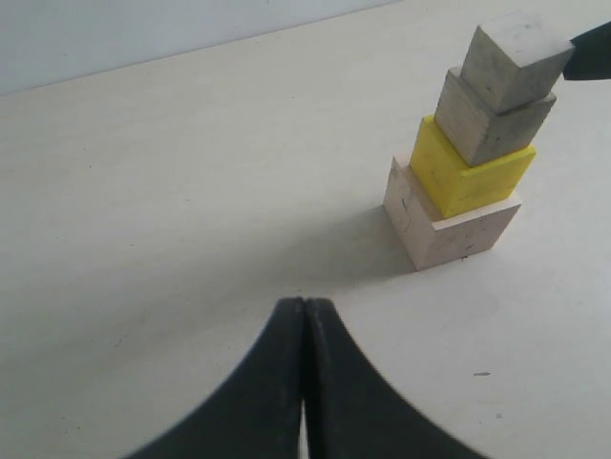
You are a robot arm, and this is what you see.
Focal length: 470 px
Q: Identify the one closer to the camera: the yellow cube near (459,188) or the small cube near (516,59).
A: The small cube is the nearer one.
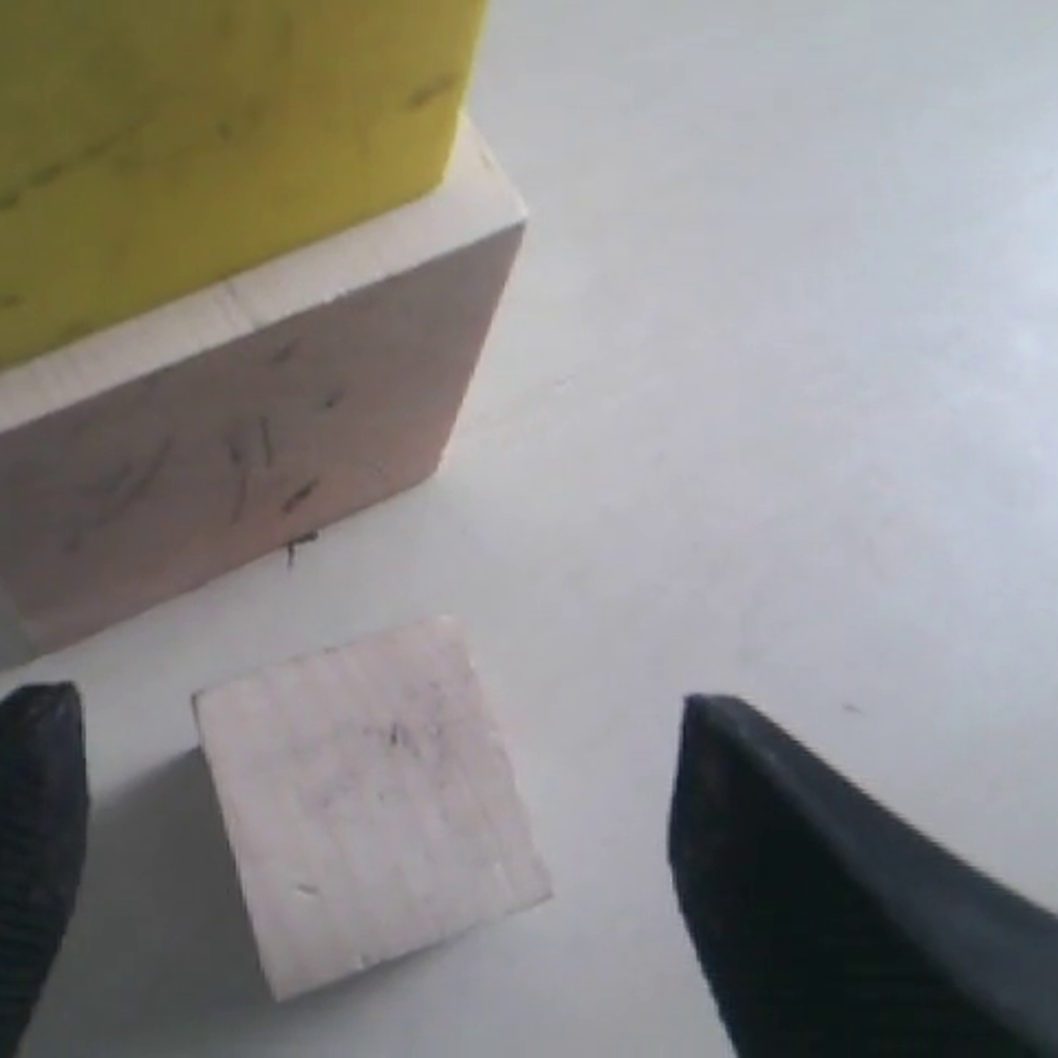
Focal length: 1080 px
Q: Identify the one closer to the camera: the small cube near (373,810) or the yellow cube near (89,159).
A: The yellow cube is the nearer one.
